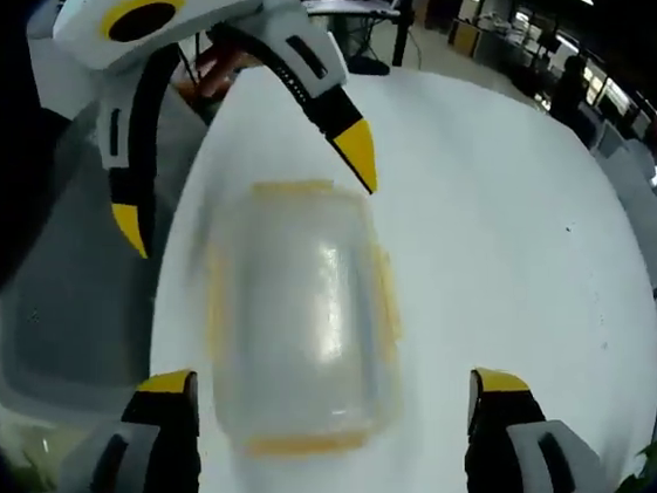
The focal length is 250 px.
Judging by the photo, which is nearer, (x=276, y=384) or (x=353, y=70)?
(x=276, y=384)

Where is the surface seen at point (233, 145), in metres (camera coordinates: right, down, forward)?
(-0.134, -0.144, 0.314)

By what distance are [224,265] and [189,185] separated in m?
0.133

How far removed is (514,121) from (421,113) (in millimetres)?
314

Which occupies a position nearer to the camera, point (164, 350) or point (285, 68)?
point (285, 68)

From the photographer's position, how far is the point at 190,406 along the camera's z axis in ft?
0.208

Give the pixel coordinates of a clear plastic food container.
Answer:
(301,320)

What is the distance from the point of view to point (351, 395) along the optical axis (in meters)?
0.179

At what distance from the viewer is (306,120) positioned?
1.126ft

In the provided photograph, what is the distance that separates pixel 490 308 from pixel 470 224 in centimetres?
10.4

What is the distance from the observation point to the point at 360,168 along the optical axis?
0.424ft

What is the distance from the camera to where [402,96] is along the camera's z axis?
403 millimetres

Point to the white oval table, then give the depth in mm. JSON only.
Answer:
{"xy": [514, 226], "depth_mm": 266}

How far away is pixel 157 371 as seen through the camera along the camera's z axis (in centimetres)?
17.7

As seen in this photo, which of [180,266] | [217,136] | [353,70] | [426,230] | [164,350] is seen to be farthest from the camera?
[353,70]

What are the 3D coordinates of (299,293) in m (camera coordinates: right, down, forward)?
(-0.026, 0.042, 0.220)

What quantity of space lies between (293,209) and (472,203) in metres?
0.225

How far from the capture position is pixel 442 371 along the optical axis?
18.7cm

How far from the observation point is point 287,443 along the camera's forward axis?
0.515ft

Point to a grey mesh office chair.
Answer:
[63,285]
